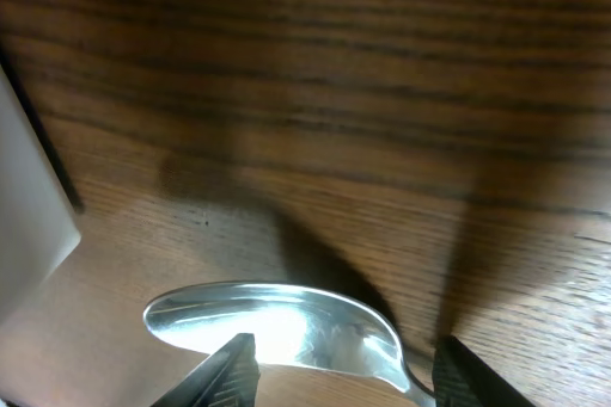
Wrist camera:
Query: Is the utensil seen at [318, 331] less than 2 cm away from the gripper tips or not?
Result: yes
